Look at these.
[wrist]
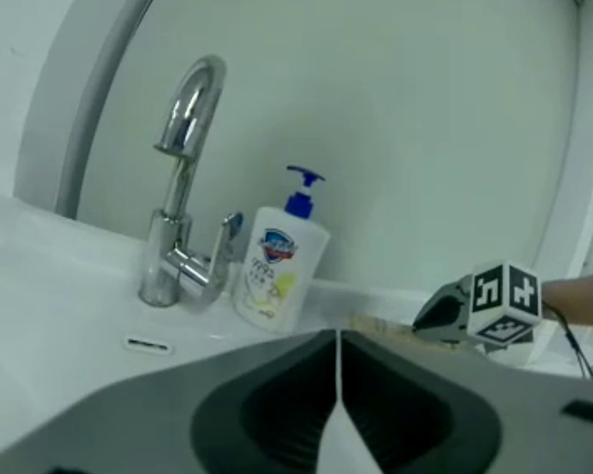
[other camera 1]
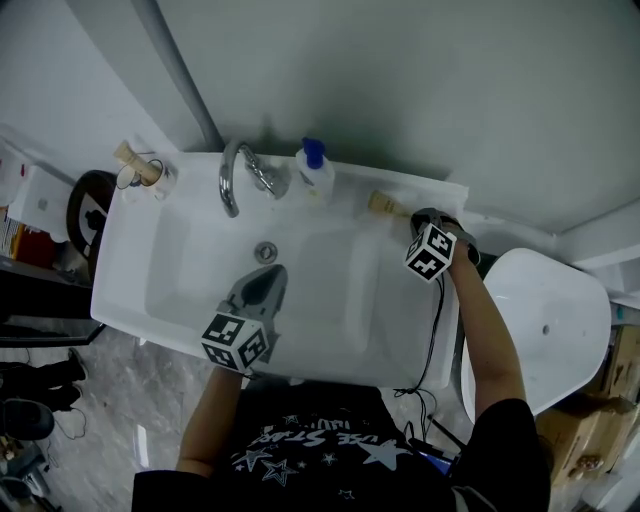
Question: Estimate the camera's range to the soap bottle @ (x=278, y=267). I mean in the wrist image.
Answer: 11.3 inches

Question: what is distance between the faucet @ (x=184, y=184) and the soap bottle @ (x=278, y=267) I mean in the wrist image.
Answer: 5.3 inches

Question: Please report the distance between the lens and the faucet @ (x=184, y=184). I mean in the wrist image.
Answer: 9.9 inches

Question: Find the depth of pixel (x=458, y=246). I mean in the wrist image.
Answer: 25.8 inches

